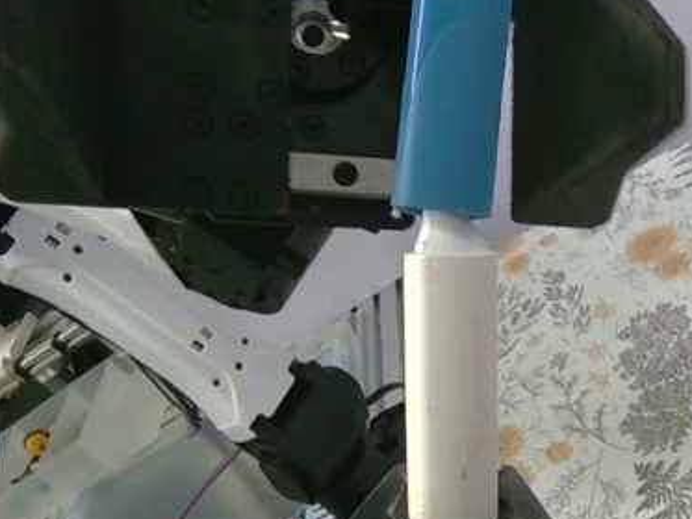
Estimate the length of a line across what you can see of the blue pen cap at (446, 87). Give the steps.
True size ≈ 1.2 cm
Endpoints: (403, 83), (501, 93)
Size in the image = sqrt((501 - 403)^2 + (93 - 83)^2) = 99 px
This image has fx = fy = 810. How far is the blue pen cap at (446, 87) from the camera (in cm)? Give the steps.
Depth = focal length * true size / size in the image = 810 * 1.2 / 99 = 9.8 cm
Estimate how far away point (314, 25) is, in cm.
19.3
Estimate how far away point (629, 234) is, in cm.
71.0
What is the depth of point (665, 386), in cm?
57.6
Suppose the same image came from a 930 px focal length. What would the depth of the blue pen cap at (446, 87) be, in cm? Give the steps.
Depth = focal length * true size / size in the image = 930 * 1.2 / 99 = 11.3 cm
